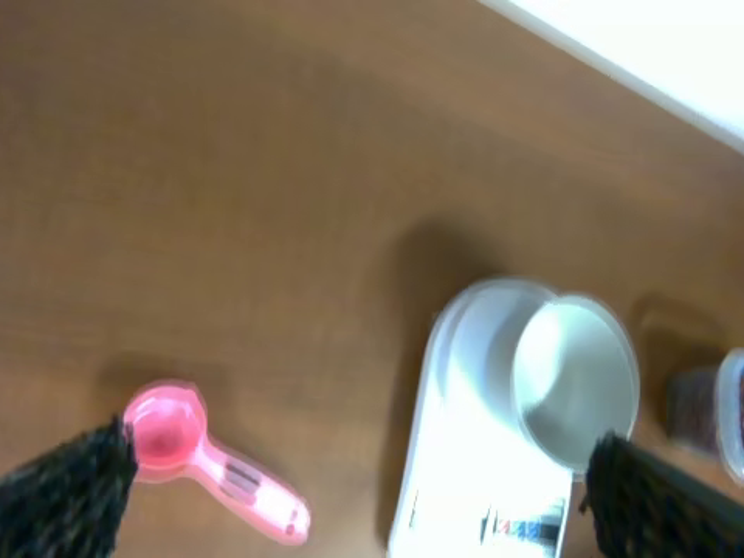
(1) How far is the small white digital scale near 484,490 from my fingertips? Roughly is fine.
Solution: around 0.32 metres
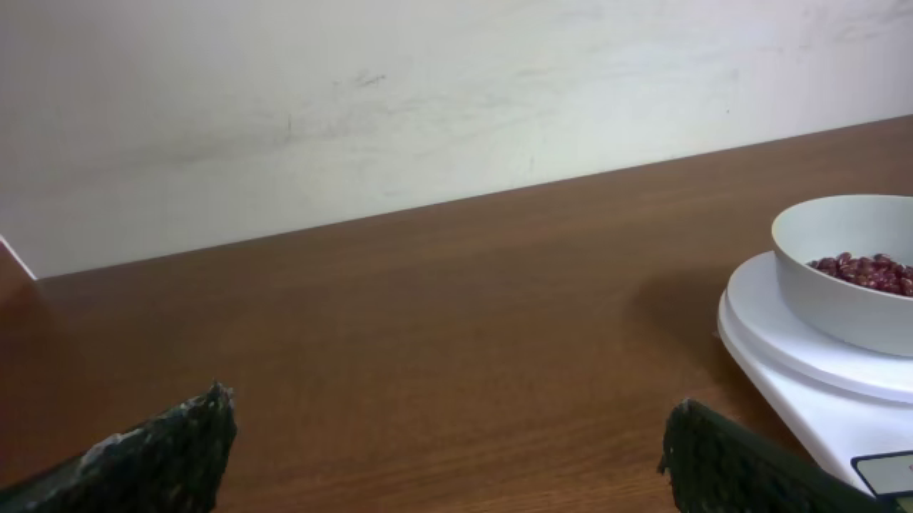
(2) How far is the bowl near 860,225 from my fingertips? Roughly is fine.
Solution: around 0.35 metres
